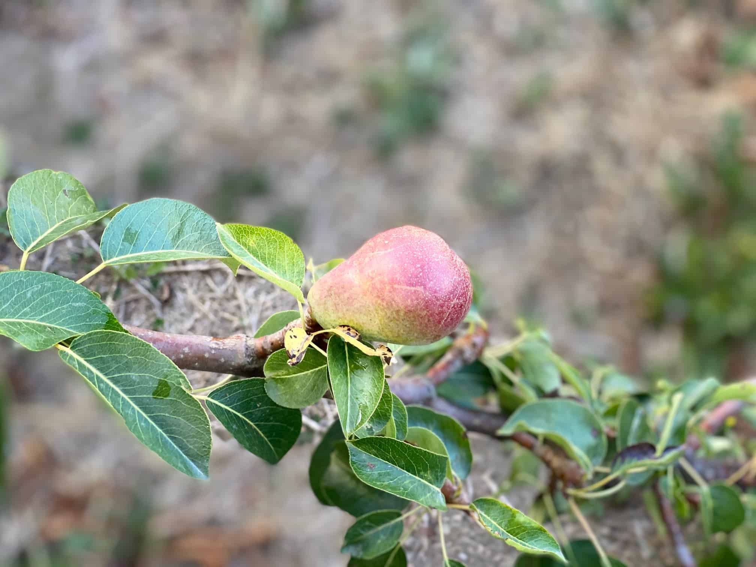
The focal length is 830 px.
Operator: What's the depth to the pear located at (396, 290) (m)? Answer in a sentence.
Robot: Relative to the camera, the pear located at (396, 290) sits at a depth of 0.350 metres.
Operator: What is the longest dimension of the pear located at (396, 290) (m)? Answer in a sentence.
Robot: The overall length of the pear located at (396, 290) works out to 0.070 metres.
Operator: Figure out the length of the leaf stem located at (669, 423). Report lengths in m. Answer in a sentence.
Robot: Along its longest axis, the leaf stem located at (669, 423) measures 0.042 metres.
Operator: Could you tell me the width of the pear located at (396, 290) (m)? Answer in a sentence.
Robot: Width-wise, the pear located at (396, 290) comes in at 0.049 metres.
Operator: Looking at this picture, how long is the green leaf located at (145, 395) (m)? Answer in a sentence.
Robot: The true length of the green leaf located at (145, 395), not its pixel size, is 0.079 metres.
